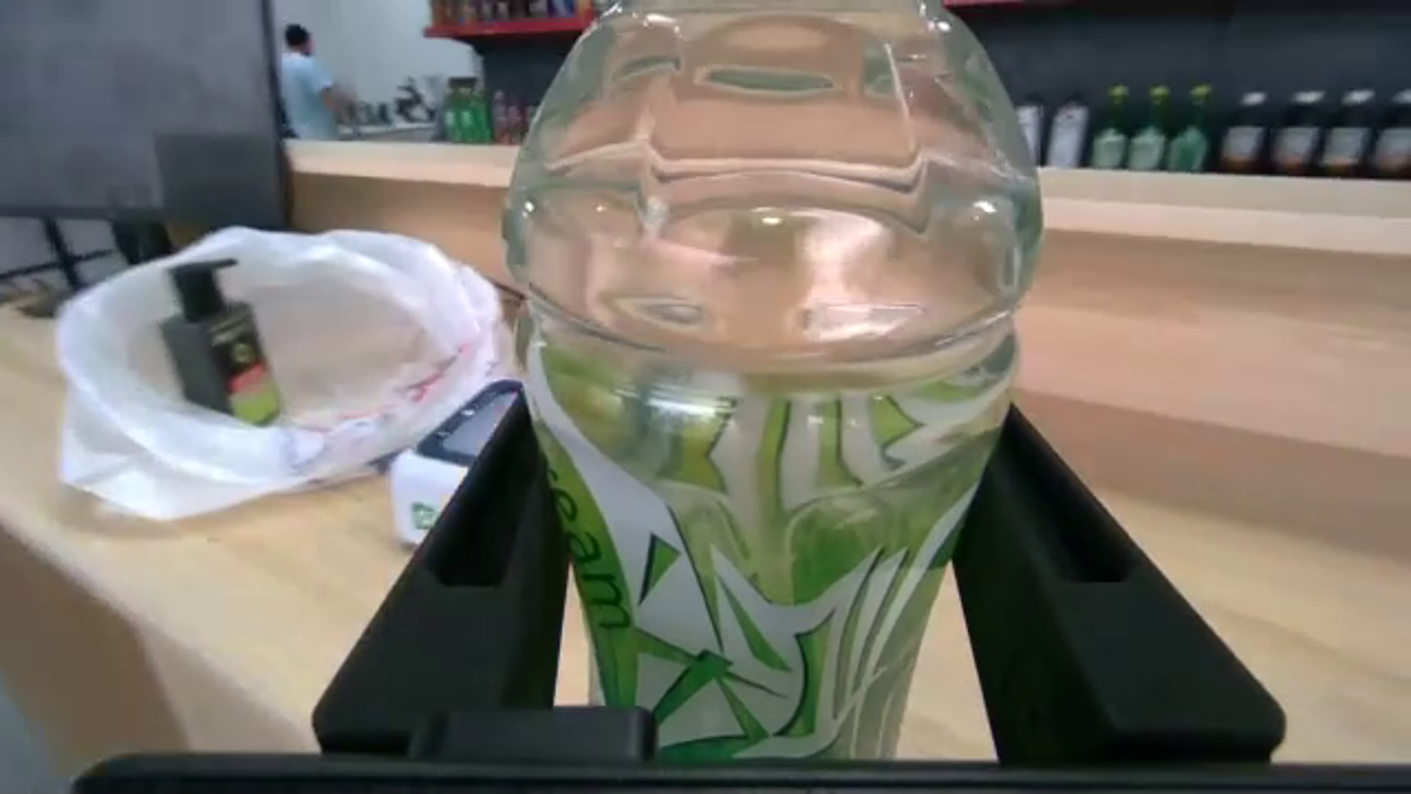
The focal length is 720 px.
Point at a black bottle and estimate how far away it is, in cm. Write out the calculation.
Pixel: (208, 334)
Edges: (173, 360), (256, 333)
Span in the image = sqrt((256 - 173)^2 + (360 - 333)^2) = 87 px
Real span: about 6.4 cm
Depth = focal length * real span / span in the image = 720 * 6.4 / 87 = 53.0 cm
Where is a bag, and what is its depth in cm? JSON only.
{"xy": [375, 312], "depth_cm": 65.9}
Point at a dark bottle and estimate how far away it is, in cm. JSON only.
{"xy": [1301, 131], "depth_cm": 143.5}
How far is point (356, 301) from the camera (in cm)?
64.8
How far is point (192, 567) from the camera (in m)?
0.419
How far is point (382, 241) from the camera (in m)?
0.631
